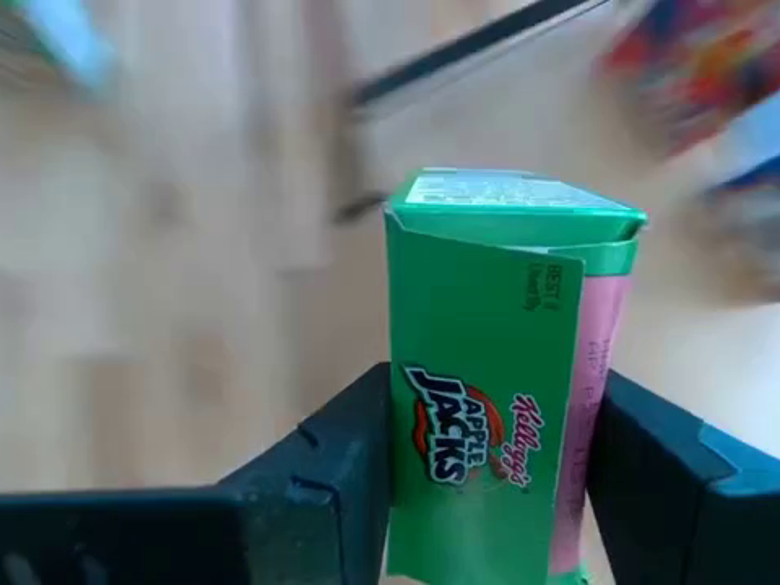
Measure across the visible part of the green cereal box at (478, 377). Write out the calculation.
True span ≈ 3.1 cm
Endpoints: (392, 377), (603, 377)
Span in the image = 603 − 392 = 211 px
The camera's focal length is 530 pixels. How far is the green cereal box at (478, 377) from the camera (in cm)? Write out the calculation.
Distance = focal length × true span ÷ span in the image = 530 × 3.1 ÷ 211 = 7.8 cm
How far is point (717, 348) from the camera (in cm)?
30.0
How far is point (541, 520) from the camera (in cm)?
8.2
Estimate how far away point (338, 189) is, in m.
0.412
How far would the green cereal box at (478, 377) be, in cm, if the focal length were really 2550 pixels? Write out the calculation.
Distance = focal length × true span ÷ span in the image = 2550 × 3.1 ÷ 211 = 37.5 cm
